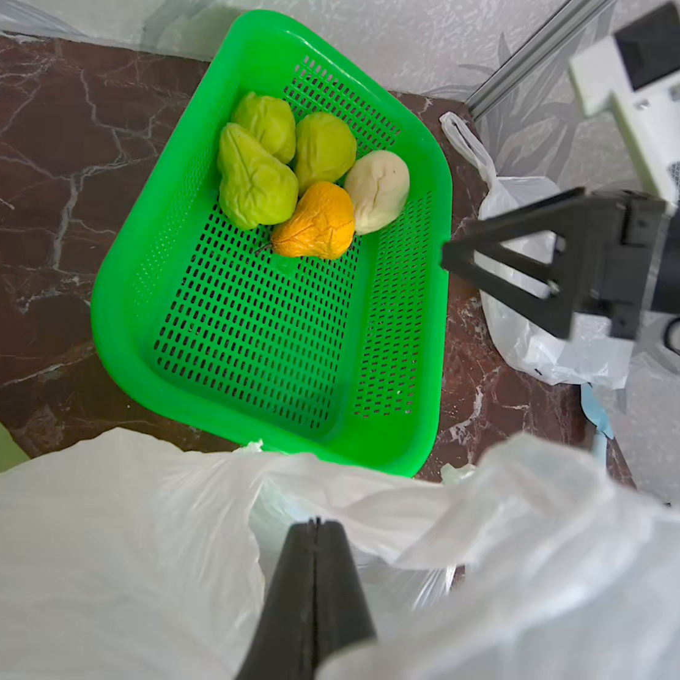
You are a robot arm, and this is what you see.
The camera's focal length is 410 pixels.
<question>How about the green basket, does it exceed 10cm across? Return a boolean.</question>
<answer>True</answer>
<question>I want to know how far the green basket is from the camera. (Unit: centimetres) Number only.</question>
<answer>39.0</answer>
